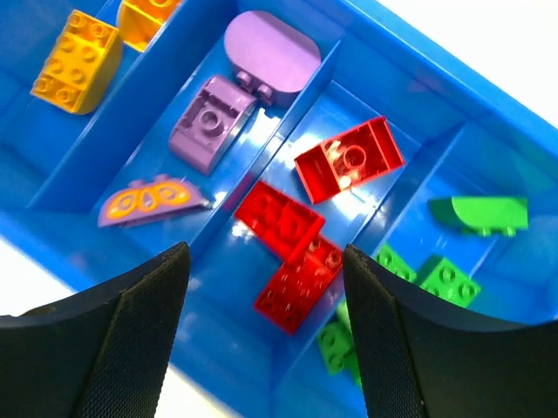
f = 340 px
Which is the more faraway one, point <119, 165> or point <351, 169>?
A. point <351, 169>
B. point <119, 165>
B.
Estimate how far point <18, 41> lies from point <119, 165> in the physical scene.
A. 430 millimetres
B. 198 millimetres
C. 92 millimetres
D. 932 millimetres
C.
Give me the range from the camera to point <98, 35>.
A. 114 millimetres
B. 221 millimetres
B.
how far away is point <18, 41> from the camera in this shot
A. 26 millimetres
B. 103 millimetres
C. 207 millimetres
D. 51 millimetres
C.
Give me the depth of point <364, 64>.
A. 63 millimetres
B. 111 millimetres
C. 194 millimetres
C.
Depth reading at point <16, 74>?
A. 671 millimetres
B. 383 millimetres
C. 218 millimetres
C.
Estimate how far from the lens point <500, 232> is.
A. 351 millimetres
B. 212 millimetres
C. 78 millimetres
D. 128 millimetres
B.
